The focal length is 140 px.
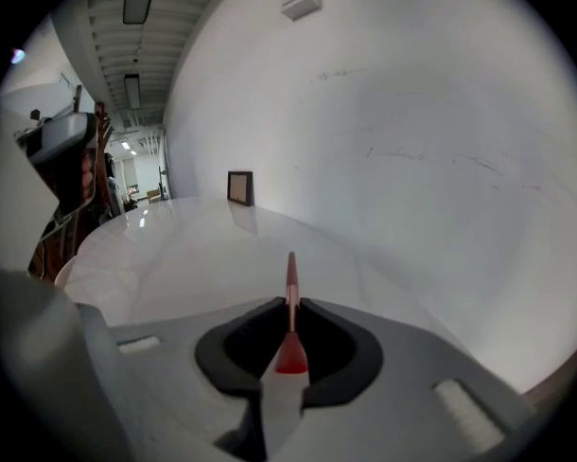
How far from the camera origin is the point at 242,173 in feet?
1.555

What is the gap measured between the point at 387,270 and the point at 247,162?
0.505m

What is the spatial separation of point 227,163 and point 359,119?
53.4 cm

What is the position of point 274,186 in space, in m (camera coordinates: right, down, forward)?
(-0.040, -0.128, 0.396)

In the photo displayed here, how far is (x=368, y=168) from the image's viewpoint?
0.220m

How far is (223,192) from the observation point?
65.8cm

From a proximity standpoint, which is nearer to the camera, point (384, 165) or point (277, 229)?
point (384, 165)

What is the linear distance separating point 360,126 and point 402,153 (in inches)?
3.40

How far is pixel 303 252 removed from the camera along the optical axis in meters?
0.256

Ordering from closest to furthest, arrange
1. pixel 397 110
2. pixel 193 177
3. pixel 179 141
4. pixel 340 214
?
pixel 397 110 → pixel 340 214 → pixel 193 177 → pixel 179 141

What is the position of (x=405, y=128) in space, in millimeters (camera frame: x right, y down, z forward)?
(182, -160, 155)

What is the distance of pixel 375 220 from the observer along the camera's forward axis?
24.1 centimetres

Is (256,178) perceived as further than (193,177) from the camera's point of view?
No

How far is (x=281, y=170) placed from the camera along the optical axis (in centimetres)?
36.0

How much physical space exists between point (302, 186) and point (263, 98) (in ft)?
0.939

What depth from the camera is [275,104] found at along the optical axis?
29.7 cm

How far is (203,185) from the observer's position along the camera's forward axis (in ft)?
2.817
